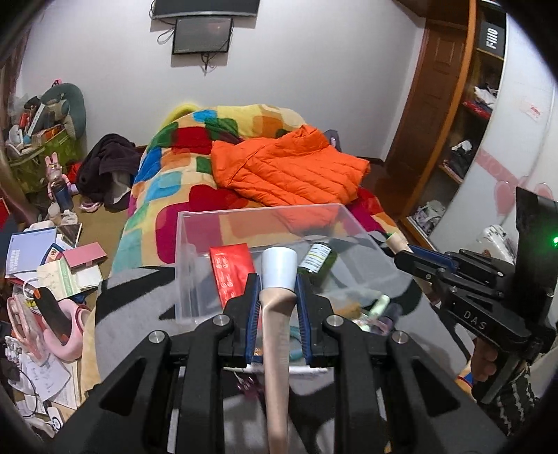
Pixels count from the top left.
Point to a white-capped beige tube. Not visible? Then just say "can't see it".
(276, 314)

